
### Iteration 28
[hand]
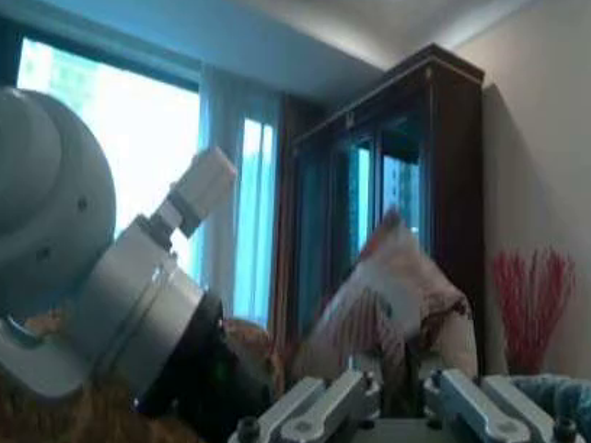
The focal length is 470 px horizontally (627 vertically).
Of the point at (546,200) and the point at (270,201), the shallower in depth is the point at (546,200).

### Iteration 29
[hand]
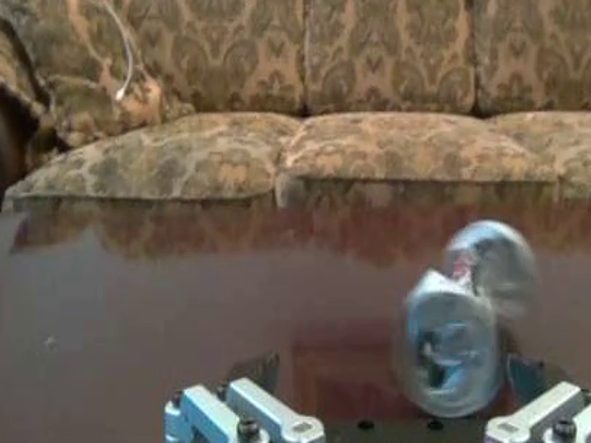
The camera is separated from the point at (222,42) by 1.45m.
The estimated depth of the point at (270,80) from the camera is 1.44m.
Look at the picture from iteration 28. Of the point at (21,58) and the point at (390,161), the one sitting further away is the point at (21,58).
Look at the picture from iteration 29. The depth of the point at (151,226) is 0.52m.
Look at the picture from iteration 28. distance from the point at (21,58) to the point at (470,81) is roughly 2.79m
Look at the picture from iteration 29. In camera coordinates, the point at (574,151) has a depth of 0.94m.
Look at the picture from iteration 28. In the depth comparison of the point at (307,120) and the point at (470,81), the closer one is the point at (470,81).
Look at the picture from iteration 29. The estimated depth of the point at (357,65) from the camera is 1.42m.
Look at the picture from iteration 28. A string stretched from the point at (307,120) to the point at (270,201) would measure 0.66m.
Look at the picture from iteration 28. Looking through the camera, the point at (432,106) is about 2.40m away.
